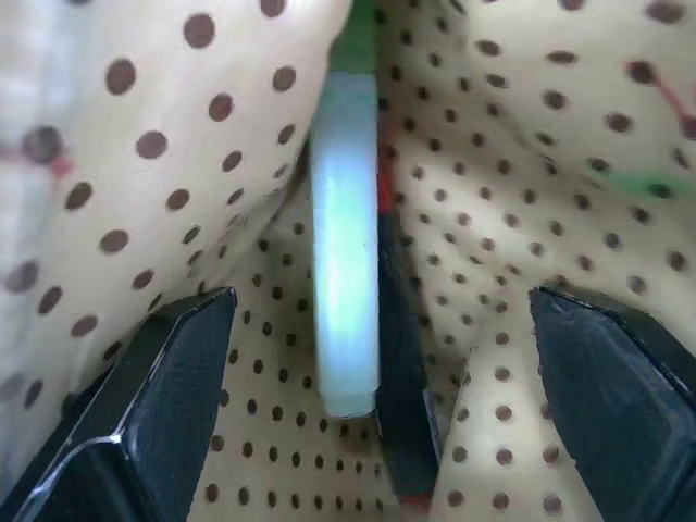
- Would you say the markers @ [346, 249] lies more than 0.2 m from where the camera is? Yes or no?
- No.
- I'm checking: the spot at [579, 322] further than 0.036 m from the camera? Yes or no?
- Yes.
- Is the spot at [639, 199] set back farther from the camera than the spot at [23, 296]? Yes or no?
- Yes.
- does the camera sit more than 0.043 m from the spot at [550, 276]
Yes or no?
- Yes.
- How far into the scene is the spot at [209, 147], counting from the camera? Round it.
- 0.07 m.
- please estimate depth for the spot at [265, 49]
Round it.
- 0.06 m.
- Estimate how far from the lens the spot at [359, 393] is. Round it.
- 0.11 m.
